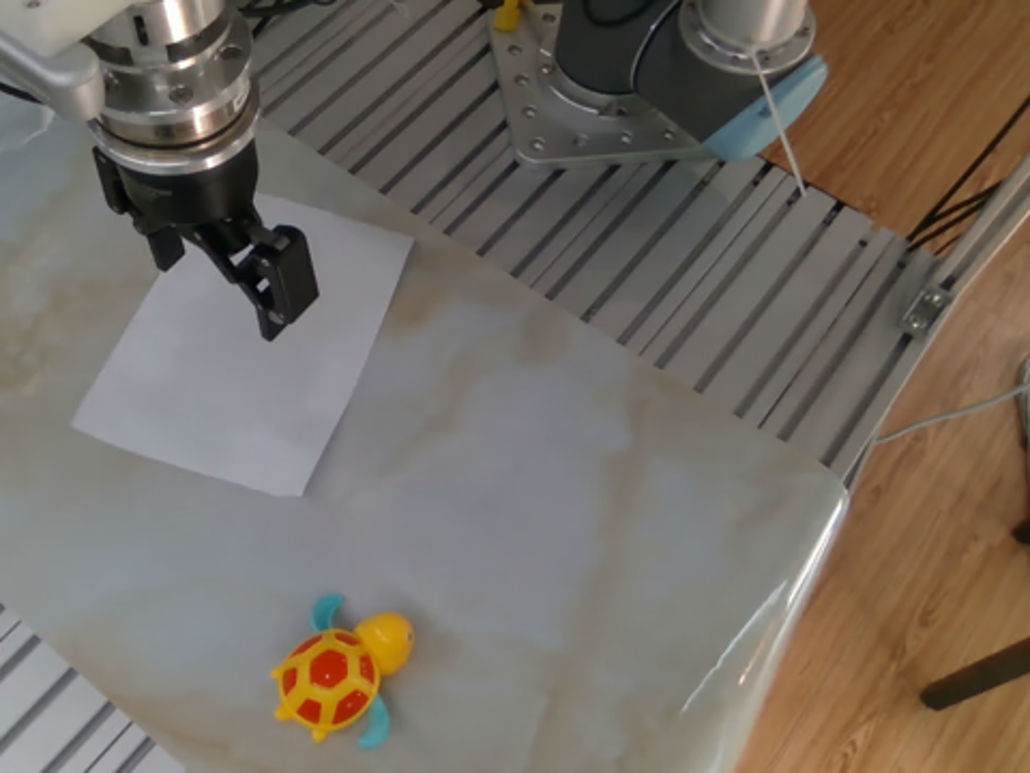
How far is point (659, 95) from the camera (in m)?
0.916
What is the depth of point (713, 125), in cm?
88.4
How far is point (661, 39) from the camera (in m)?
0.892
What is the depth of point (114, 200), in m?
0.616
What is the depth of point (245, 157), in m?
0.524
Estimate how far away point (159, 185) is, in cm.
50.8
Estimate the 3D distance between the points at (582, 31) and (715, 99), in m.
0.159
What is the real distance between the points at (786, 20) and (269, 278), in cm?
49.9
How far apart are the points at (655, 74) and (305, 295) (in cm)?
48.8
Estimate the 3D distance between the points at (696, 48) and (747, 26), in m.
0.053
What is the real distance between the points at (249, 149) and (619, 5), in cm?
51.6
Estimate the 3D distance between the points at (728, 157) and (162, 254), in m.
0.532
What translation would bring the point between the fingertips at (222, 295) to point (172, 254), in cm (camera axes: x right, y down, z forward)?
-3.4, -2.8, 0.6
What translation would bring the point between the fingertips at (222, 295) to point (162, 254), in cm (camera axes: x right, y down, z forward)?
-3.9, -2.6, -0.4
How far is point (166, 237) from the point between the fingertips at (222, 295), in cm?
5.1
